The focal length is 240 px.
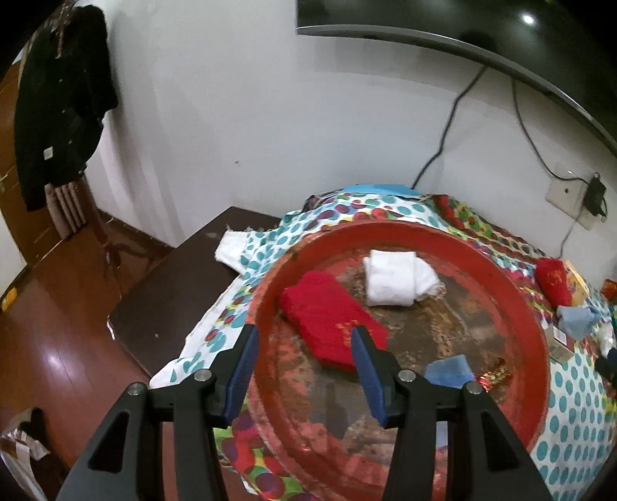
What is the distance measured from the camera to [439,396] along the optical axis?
0.065 meters

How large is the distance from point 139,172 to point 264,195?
2.481 ft

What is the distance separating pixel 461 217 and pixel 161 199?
1.095 meters

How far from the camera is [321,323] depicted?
0.584ft

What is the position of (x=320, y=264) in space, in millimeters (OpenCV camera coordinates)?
(19, -1, 282)

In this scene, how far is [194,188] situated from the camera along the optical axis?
74.1 centimetres

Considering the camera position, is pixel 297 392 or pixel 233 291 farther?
pixel 233 291

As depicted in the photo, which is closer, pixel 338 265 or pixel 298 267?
pixel 298 267

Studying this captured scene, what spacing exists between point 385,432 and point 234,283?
38.4 centimetres

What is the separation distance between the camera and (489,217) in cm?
36.7

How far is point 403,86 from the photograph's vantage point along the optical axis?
0.994 feet

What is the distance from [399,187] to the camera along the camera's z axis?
38.1 centimetres

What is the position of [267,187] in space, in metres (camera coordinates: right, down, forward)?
(-0.099, -0.208, 0.597)

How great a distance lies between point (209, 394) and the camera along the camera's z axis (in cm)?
6.8

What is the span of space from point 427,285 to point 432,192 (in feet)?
0.928

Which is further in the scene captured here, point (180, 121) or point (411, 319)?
point (180, 121)

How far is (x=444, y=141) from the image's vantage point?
0.333m

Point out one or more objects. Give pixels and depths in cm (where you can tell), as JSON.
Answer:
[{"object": "rolled white sock", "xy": [397, 278], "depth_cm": 22.5}, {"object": "wall socket", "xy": [571, 193]}, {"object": "red candy wrapper", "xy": [496, 374]}, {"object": "rolled red sock", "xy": [328, 312], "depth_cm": 18.2}, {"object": "round red tray", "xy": [517, 293]}, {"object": "blue sock", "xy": [447, 370]}]
